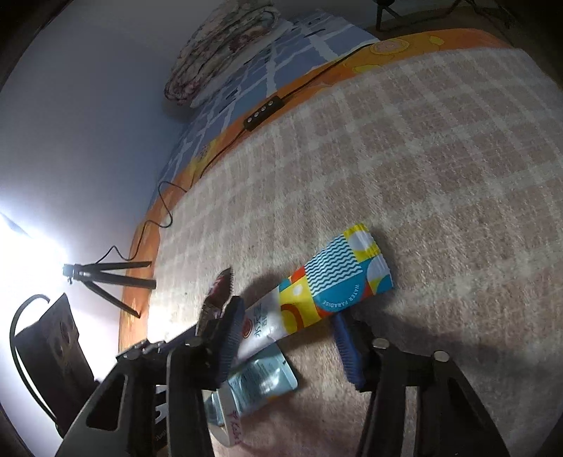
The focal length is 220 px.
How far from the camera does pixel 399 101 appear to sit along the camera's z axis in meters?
0.134

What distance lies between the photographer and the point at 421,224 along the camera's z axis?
10.5 centimetres

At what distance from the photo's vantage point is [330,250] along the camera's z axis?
116 mm

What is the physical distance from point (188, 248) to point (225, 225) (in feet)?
0.268

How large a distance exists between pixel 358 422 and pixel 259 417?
7.6 cm

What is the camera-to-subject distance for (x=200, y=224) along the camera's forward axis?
0.891ft

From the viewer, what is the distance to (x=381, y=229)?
12.0cm

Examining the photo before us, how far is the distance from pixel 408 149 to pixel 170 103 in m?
1.395

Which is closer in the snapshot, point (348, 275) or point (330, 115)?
point (348, 275)

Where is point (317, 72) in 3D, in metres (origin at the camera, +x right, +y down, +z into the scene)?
(0.052, -0.259, 0.248)

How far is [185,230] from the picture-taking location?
298 mm

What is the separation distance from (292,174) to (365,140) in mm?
71

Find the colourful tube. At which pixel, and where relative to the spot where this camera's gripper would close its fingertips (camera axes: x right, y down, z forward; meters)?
(316, 299), offset (0.016, -0.008, -0.020)

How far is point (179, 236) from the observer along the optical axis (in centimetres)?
31.0

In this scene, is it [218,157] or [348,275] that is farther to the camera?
[218,157]

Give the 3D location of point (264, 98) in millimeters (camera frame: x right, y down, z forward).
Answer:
(-39, -302, 375)

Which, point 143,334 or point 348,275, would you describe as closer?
point 348,275

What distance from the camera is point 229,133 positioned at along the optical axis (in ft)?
1.144
